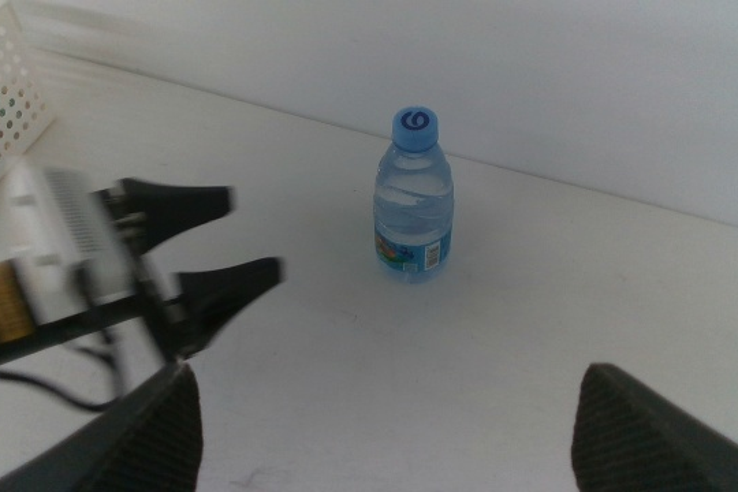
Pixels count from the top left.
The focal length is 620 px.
How wide is the bottle at (413, 200), for grasping purposes? [inches] A rough figure will do. Answer: 2
